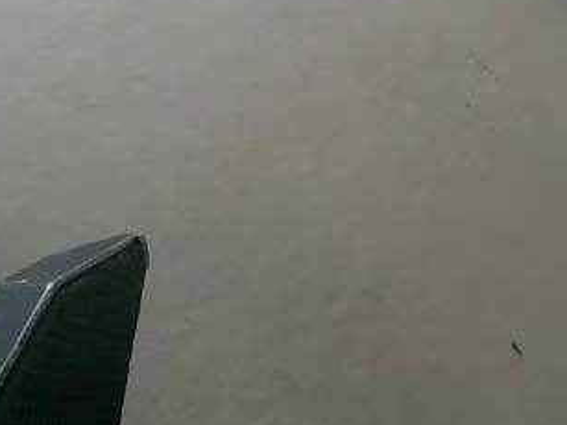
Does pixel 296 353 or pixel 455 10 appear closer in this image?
pixel 296 353

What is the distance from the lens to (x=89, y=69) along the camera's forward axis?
192 mm

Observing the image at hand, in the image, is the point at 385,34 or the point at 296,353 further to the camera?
the point at 385,34

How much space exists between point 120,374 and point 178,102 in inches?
4.24

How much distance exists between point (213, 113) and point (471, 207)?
70 mm

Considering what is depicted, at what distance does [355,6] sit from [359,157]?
67 mm

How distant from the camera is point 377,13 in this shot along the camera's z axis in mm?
228

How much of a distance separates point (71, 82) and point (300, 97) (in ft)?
0.193

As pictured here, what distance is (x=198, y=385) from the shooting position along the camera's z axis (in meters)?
0.138

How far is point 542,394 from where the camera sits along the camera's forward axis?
5.75 inches

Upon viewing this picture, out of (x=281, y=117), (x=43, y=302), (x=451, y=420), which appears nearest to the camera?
(x=43, y=302)

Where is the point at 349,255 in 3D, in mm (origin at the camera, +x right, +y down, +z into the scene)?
(15, 10, 164)

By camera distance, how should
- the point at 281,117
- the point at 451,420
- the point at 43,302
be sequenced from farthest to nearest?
1. the point at 281,117
2. the point at 451,420
3. the point at 43,302

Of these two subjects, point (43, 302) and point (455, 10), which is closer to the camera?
point (43, 302)

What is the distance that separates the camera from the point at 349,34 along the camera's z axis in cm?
21.9

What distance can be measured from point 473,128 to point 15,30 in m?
0.126

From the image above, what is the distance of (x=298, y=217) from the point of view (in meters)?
0.170

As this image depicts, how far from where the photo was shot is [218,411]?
0.443ft

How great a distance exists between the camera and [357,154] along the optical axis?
18.7 cm

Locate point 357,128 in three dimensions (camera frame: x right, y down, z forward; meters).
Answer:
(0.020, -0.022, 0.193)

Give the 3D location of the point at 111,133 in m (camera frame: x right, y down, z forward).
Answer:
(-0.041, -0.019, 0.178)

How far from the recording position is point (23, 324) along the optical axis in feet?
0.234
